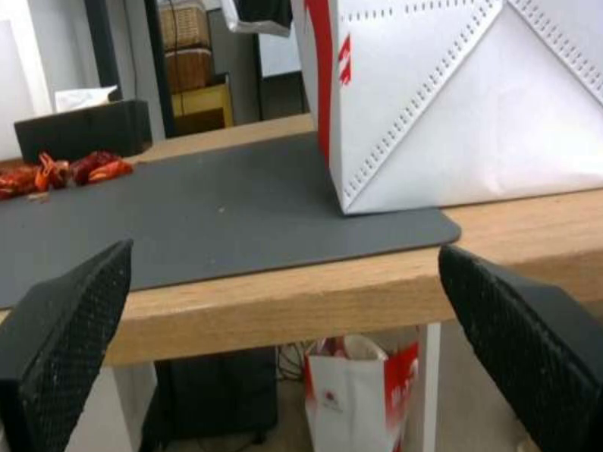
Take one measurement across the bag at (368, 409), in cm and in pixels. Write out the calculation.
Physical size ≈ 26.0 cm
Edge pixels: (306, 401), (405, 415)
Size in the image = √((405 − 306)² + (415 − 401)²) = 100 px
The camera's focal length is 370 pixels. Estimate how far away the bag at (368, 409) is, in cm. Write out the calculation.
Depth = focal length × physical size ÷ size in the image = 370 × 26.0 ÷ 100 = 96.2 cm
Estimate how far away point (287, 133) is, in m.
0.637
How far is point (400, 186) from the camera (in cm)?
28.1
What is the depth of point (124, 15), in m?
1.096
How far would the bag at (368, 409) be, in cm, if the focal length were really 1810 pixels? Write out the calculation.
Depth = focal length × physical size ÷ size in the image = 1810 × 26.0 ÷ 100 = 470.6 cm
